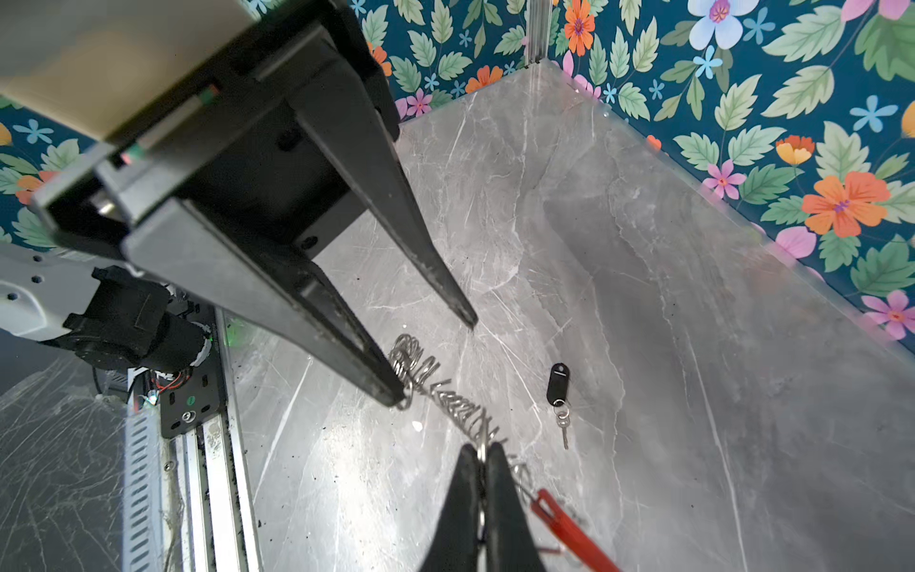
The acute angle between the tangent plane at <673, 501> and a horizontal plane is 0°.
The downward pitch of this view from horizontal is 61°.
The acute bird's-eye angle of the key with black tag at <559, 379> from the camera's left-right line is 85°.
